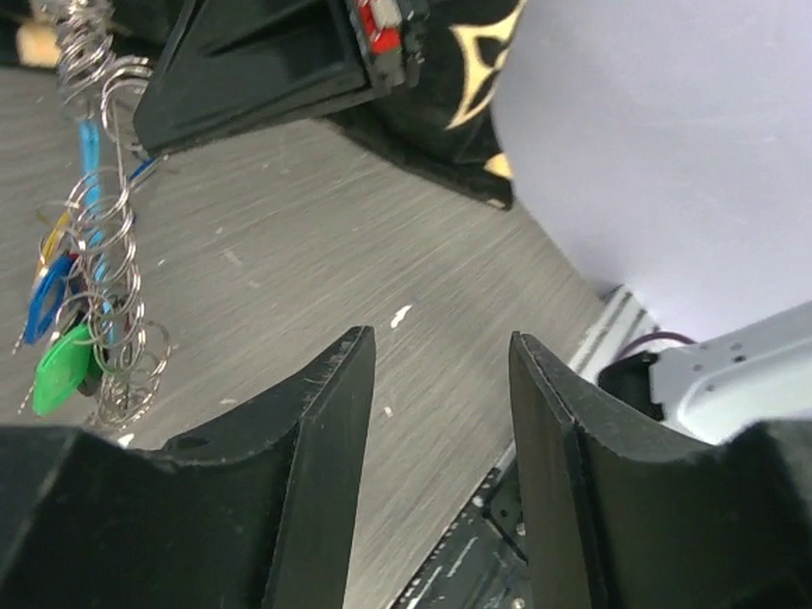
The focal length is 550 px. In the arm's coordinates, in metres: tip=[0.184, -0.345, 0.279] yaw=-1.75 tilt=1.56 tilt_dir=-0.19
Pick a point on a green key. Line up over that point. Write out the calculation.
Green key: pixel (76, 352)
Where the gripper would land: (189, 537)
Offset right in the picture ≈ -0.082 m
Offset up in the picture ≈ 0.011 m
Picture right, in the arm's axes = (cos(yaw), sin(yaw)) = (cos(-1.75), sin(-1.75)) = (-0.178, -0.984)
Picture up, in the arm's axes = (-sin(yaw), cos(yaw)) = (0.984, -0.178)
Move = offset right × picture right + offset up × picture up = -0.082 × (-0.178, -0.984) + 0.011 × (0.984, -0.178) = (0.025, 0.079) m
Target = tip + move = (0.184, -0.345) + (0.025, 0.079) = (0.209, -0.266) m
Length of the move = √(0.025² + 0.079²) = 0.083 m
Lined up before the move (within 0.02 m)? 0.083 ≥ 0.02, so no
